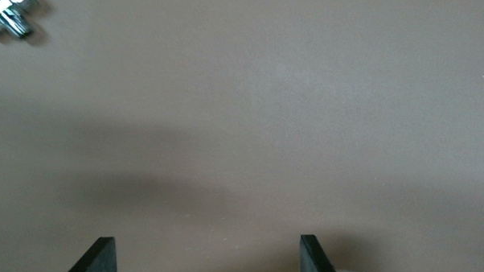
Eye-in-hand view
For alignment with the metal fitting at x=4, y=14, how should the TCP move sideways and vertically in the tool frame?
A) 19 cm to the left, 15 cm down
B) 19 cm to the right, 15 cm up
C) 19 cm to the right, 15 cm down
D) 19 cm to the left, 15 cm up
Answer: D)
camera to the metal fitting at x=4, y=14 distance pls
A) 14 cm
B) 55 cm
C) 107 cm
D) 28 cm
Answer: D)
